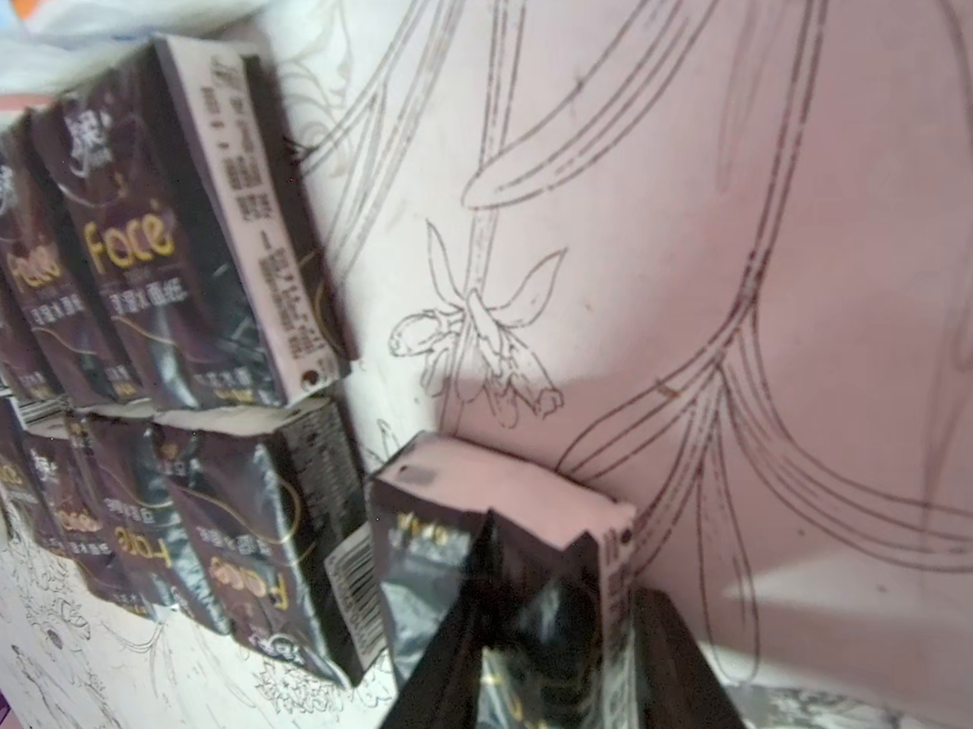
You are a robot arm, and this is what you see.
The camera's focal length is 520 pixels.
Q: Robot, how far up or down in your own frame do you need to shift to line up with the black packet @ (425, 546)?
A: up: 1.5 centimeters
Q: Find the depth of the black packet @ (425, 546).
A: 9.1 centimeters
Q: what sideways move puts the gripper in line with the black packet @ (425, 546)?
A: left: 2.4 centimeters
